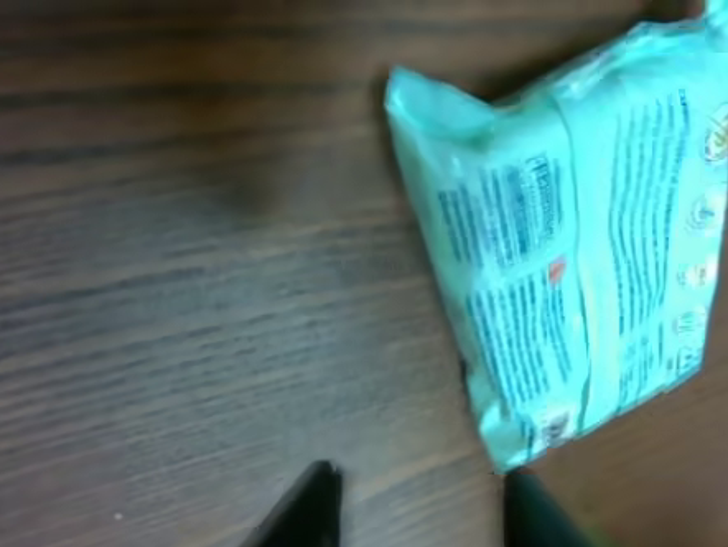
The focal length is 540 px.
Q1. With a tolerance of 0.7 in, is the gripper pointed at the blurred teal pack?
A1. no

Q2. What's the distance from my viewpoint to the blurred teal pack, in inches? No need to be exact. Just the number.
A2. 5

